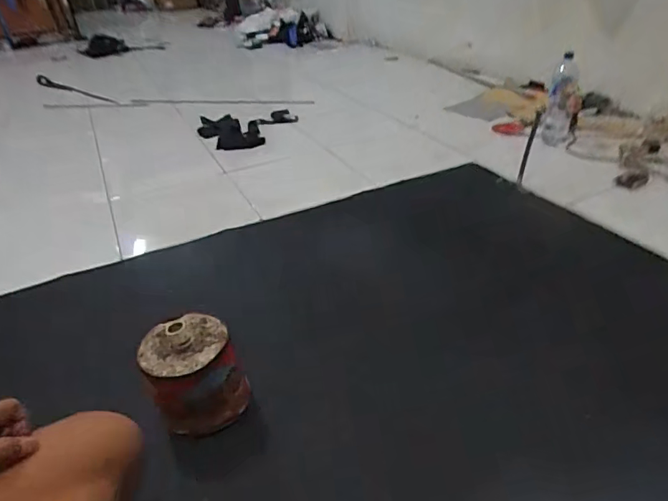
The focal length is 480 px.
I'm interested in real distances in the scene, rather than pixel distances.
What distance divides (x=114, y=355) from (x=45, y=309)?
0.702 feet

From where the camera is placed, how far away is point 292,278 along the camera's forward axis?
57.76 inches

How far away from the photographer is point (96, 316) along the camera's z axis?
1205 millimetres

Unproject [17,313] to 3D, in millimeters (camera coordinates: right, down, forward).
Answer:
(-772, 153, 1171)

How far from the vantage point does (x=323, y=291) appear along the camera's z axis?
5.001 feet

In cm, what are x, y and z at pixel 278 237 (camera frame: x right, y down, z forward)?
(-16.3, -3.8, 142.2)

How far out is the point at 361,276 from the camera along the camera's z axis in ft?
4.941

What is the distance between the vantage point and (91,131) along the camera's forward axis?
2455 millimetres

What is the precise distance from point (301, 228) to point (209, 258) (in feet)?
0.980

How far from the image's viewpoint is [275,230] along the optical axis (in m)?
1.412

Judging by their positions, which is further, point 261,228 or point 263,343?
point 263,343

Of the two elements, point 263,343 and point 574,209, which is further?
point 263,343

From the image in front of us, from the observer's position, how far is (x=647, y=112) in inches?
72.67

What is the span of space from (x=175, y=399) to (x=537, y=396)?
34.24 inches

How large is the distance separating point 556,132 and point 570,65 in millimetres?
285

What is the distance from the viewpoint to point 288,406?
1.308 m

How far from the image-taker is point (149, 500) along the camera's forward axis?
2.277 feet

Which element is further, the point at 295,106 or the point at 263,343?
the point at 295,106

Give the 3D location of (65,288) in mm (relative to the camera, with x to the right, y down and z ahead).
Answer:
(-692, 99, 1240)

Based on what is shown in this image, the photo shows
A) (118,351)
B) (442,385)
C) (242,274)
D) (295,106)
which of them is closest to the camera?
(118,351)

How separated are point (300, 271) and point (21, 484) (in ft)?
3.420

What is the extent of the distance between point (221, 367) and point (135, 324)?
579 millimetres

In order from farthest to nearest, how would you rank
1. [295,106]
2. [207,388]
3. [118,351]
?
[295,106] → [118,351] → [207,388]
